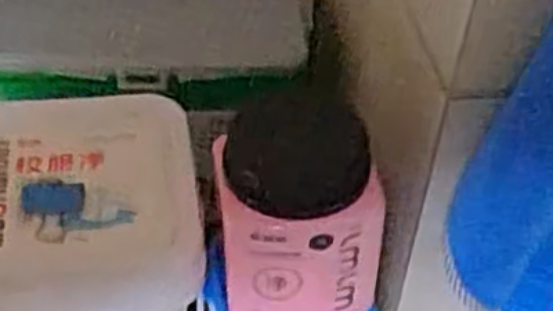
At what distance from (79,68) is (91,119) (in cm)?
4.0

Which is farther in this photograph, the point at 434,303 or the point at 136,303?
the point at 434,303

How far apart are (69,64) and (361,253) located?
0.743 ft

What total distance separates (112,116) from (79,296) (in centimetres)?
12.4

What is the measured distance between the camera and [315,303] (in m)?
0.507

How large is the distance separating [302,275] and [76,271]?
12.0cm

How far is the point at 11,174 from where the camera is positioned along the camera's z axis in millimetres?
520

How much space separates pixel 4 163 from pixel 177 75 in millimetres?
126

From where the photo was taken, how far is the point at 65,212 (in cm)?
49.4

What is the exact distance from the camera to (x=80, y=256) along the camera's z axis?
0.486m

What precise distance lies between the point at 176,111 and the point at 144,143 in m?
0.031

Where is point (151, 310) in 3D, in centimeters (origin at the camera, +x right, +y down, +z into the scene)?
(-7.0, 8.6, 50.8)

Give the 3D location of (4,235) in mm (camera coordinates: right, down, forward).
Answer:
(-145, 43, 488)

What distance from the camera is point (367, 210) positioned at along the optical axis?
47.2cm

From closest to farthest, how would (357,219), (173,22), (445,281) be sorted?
1. (357,219)
2. (445,281)
3. (173,22)

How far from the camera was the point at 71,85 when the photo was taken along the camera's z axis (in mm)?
580

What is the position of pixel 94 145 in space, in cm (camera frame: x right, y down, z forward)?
(-10.9, -0.6, 54.8)

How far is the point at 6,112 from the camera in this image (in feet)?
1.818

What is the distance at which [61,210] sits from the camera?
0.496 metres

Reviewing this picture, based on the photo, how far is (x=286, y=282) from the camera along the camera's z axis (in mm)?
492

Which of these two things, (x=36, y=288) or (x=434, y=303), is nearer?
(x=36, y=288)

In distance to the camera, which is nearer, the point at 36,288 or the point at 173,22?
the point at 36,288

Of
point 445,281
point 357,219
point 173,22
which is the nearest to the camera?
point 357,219
